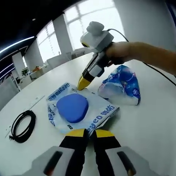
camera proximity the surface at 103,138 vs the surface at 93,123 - The surface at 103,138
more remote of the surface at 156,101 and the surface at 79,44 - The surface at 79,44
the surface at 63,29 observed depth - 2118 millimeters
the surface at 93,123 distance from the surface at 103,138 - 43 millimeters
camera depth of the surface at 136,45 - 140 millimeters
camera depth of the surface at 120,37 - 1551 millimeters
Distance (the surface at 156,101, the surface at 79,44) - 2624 millimeters
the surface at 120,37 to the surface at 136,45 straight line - 1970 millimeters
